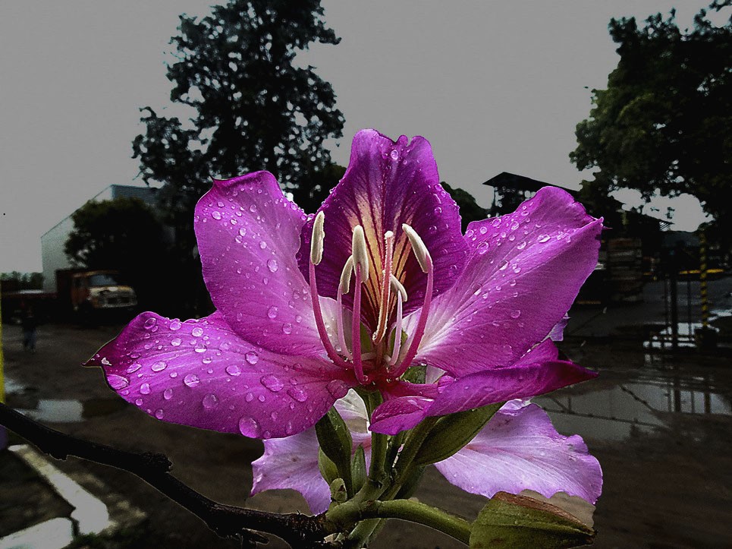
Along the camera's viewing axis, the magenta petal located at <218, 378> is 6.2 inches out.
Measured end to end, the purple flower located at <359, 301> is approximately 5.0 inches.
By my estimate, the orchid tree flower located at <470, 470> is 8.6 inches from the camera.
In the real scene, the orchid tree flower located at <470, 470> and the magenta petal located at <218, 378> are separated by 3.8 inches, point to point.
